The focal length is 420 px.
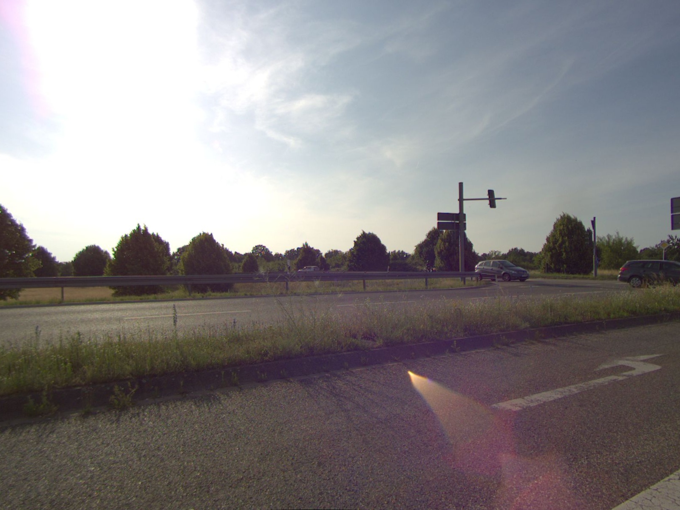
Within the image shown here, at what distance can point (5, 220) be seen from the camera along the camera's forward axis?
64.1 feet

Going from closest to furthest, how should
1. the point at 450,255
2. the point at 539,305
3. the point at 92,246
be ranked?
the point at 539,305, the point at 450,255, the point at 92,246

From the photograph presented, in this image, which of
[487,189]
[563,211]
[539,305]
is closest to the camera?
[539,305]

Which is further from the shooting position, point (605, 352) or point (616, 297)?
point (616, 297)

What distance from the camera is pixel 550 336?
7.98 meters

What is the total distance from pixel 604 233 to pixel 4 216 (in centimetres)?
8449

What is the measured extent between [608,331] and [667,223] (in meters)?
37.2

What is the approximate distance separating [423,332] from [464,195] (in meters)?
27.7

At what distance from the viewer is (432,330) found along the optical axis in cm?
723

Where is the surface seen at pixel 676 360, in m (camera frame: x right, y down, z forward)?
(4.92, 1.49, 6.39)

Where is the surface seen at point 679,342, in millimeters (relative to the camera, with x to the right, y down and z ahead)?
(6038, 1502, 7771)

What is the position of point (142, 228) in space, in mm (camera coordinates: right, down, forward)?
(-14802, -1911, 30585)

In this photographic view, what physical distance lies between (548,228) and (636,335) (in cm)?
5303

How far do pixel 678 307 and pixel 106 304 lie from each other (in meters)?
15.4

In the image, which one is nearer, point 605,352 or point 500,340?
point 605,352

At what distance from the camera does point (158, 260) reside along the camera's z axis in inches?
1210

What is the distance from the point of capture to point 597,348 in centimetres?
710

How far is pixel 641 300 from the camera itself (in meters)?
11.7

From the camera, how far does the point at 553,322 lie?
29.1 feet

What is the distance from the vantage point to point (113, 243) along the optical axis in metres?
29.8

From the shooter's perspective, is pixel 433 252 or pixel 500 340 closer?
pixel 500 340

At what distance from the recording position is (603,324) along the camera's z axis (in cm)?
954

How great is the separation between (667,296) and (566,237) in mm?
44445
